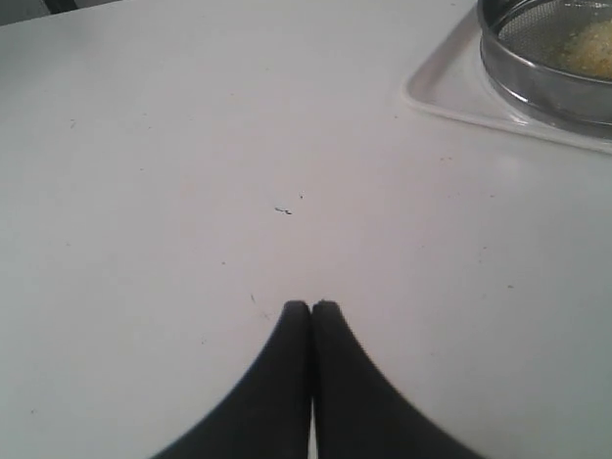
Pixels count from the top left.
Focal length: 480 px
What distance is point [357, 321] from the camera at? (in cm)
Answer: 25.3
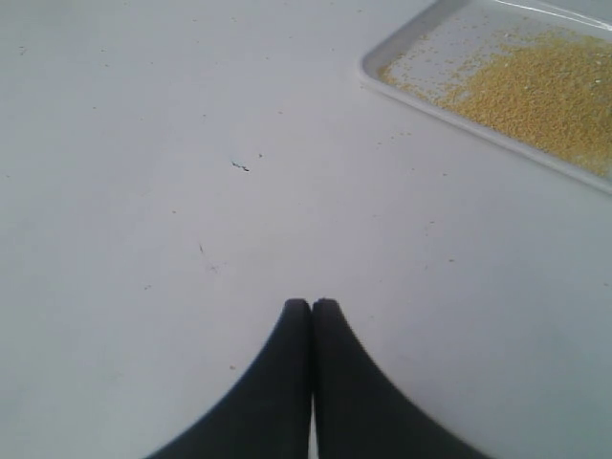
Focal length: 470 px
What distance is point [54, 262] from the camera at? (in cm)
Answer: 26.7
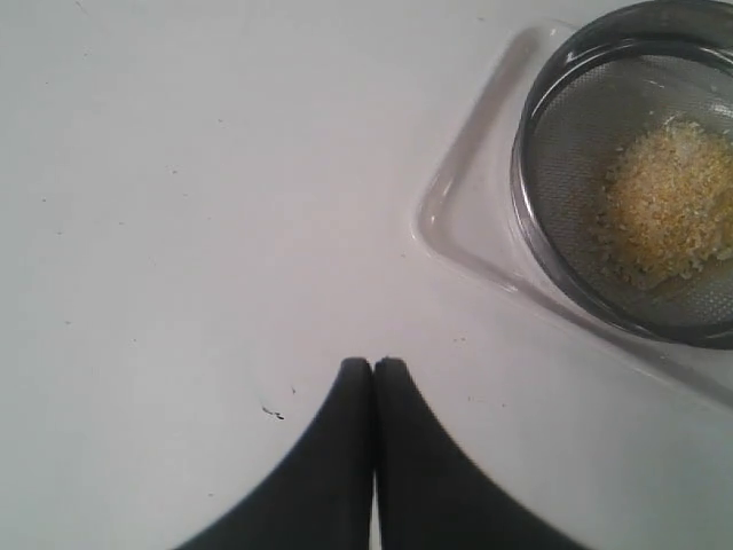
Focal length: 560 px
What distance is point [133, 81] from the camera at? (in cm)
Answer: 39.2
